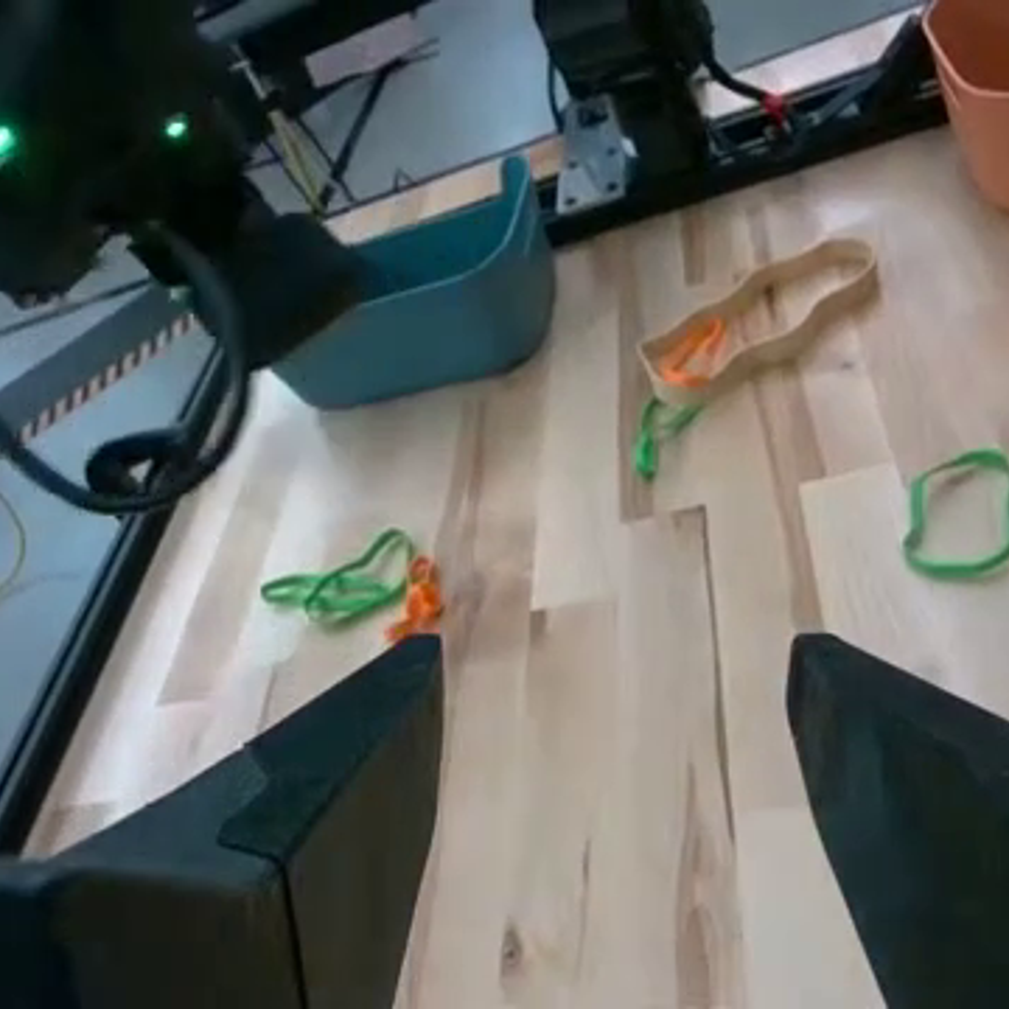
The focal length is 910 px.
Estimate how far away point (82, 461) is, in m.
2.640
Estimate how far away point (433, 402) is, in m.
0.580
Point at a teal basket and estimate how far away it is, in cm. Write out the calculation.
Location: (447, 326)
Edge pixels: (295, 390), (546, 241)
Apparent size = √((546 − 295)² + (390 − 241)²) = 292 px
Real size ≈ 18.8 cm
Distance from the camera = focal length × real size ÷ apparent size = 910 × 18.8 ÷ 292 = 58.6 cm
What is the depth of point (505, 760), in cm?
38.2
